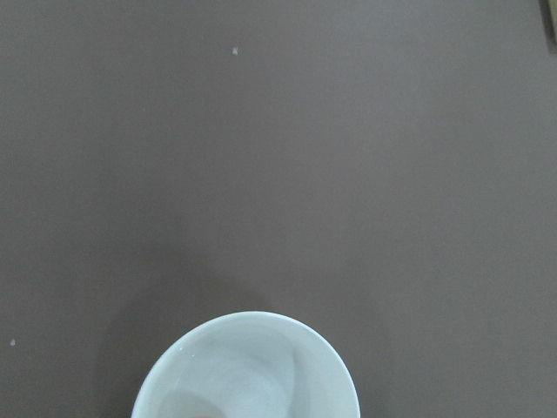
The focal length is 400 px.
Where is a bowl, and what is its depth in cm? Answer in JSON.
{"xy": [246, 365], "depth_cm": 24.9}
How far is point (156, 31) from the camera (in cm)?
28.3
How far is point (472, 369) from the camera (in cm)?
28.2
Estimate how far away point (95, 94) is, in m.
0.27
